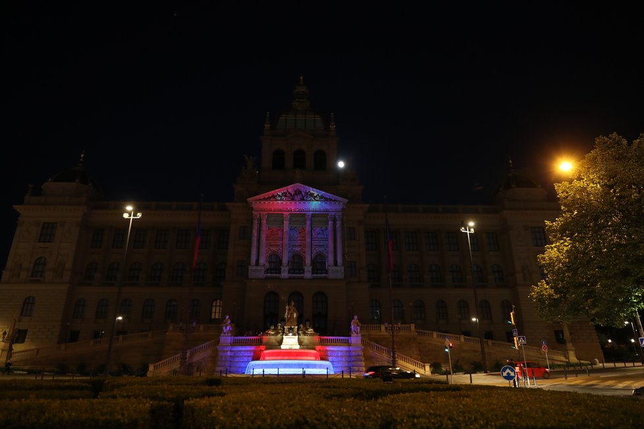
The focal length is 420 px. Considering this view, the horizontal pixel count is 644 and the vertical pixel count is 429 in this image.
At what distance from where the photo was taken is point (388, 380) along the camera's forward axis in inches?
824

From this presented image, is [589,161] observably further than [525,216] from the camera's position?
No

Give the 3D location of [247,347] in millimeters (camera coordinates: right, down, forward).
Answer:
(-7084, 12688, 39750)

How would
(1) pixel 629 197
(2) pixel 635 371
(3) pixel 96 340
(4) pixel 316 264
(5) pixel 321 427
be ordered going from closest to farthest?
1. (5) pixel 321 427
2. (1) pixel 629 197
3. (2) pixel 635 371
4. (3) pixel 96 340
5. (4) pixel 316 264

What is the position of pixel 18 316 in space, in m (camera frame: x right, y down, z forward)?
(-38.52, 12.98, 52.69)

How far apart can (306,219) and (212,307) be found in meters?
17.8

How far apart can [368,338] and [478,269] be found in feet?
83.3

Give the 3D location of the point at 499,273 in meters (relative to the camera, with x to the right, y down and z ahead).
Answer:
(26.22, 8.71, 61.41)

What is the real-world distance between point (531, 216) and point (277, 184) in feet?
123

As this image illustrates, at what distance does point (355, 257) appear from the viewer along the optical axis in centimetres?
5638

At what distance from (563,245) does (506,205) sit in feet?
118

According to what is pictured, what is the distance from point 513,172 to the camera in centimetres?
6538

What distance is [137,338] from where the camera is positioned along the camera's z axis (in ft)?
149

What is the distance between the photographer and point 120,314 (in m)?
55.9

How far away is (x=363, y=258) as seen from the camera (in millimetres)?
56094

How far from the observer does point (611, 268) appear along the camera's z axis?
75.8 ft

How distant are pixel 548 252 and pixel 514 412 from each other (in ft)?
79.5

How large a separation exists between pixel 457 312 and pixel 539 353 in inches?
541

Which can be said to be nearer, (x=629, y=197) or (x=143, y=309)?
(x=629, y=197)

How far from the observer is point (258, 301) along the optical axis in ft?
165

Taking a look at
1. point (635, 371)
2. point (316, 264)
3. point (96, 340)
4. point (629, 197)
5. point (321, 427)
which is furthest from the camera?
point (316, 264)

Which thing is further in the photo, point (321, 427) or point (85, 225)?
point (85, 225)

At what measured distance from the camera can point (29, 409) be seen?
27.9ft
